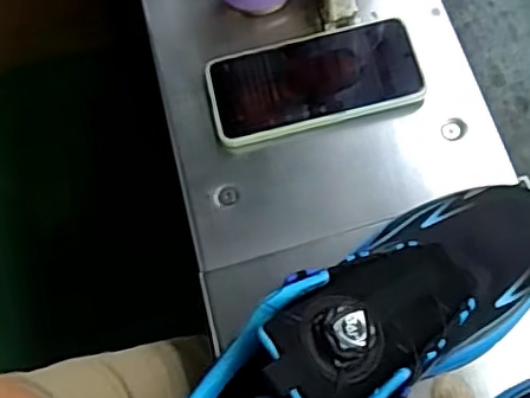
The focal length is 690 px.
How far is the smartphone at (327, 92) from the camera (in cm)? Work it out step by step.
Opposite edges: (209, 108), (417, 58)
True span across the line of sight ~ 16.7 cm
Apparent span = sqrt((417 - 209)**2 + (108 - 58)**2) = 214 px
Depth = focal length * true span / apparent span = 690 * 16.7 / 214 = 53.8 cm
